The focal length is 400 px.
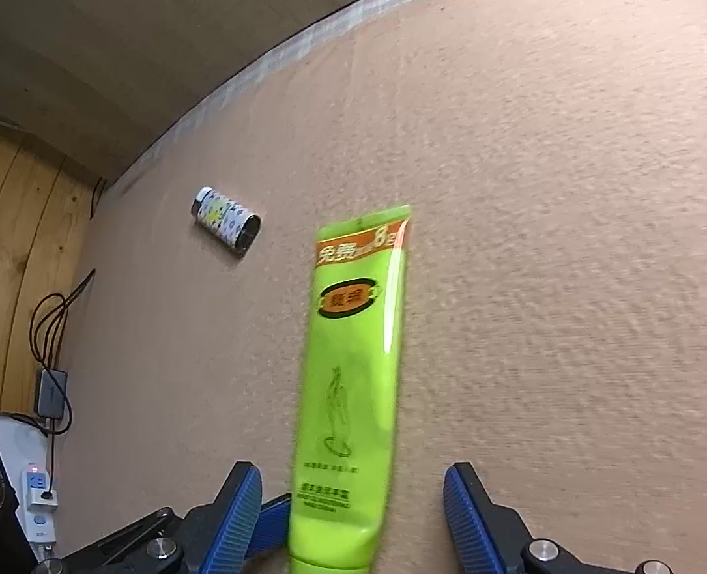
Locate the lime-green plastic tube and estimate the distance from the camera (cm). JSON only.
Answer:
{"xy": [348, 384], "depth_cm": 13.7}

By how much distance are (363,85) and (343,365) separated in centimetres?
16.2

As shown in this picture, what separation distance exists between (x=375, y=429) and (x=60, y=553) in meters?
0.578

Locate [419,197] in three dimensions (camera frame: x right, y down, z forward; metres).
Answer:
(0.027, -0.037, 0.161)

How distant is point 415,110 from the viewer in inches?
7.09

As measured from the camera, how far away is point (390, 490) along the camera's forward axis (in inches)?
5.00

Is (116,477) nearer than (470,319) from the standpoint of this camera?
No

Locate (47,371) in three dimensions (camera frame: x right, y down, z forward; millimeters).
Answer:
(-393, 87, 399)

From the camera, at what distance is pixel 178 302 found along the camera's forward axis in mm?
262

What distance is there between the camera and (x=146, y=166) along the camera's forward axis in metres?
0.434

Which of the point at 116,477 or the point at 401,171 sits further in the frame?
the point at 116,477

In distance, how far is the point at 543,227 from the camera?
0.125m

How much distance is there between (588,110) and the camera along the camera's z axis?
12.6cm

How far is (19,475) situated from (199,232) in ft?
1.743

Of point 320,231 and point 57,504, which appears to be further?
point 57,504

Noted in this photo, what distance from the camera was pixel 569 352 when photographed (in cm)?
10.7

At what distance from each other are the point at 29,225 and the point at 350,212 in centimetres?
61.0

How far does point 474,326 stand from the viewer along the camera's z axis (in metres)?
0.130
